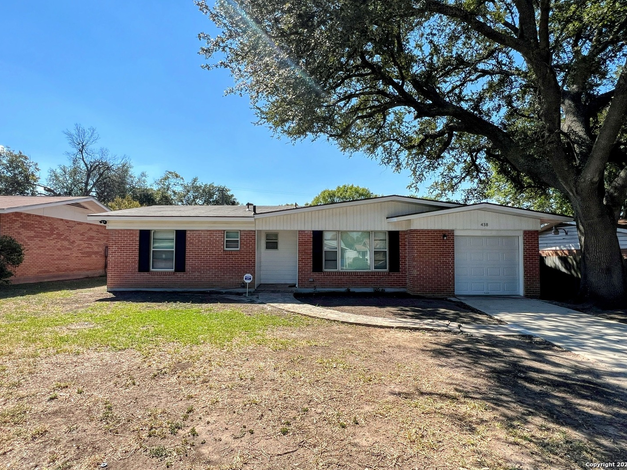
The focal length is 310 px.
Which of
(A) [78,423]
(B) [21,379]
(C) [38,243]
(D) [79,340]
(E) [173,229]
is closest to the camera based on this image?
(A) [78,423]

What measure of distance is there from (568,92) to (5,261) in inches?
840

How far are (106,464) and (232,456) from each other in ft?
3.07

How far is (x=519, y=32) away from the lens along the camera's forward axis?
8.72 meters

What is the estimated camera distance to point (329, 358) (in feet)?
15.1

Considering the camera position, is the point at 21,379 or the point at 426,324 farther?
the point at 426,324

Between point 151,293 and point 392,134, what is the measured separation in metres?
11.4

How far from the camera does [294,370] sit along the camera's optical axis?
4.12 meters

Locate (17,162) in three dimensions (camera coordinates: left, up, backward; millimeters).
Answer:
(28507, 6994, -29805)

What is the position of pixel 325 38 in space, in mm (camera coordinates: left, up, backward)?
(-284, 4692, -7409)

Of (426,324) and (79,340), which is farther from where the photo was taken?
(426,324)

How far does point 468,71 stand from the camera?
37.9ft

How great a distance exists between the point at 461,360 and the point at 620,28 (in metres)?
10.8

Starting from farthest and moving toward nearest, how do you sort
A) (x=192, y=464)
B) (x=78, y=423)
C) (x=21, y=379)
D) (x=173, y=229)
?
(x=173, y=229) > (x=21, y=379) > (x=78, y=423) > (x=192, y=464)

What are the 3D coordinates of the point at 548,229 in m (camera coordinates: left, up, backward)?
(-11.23, 0.24, -14.75)

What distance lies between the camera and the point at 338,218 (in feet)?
37.0

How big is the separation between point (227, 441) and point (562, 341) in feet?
19.8

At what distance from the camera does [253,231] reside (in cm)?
1155

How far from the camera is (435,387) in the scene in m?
3.69

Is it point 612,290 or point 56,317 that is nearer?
point 56,317

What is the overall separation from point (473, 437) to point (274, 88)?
8.46 m

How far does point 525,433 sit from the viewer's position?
2.78 meters

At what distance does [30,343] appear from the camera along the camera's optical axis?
506 cm
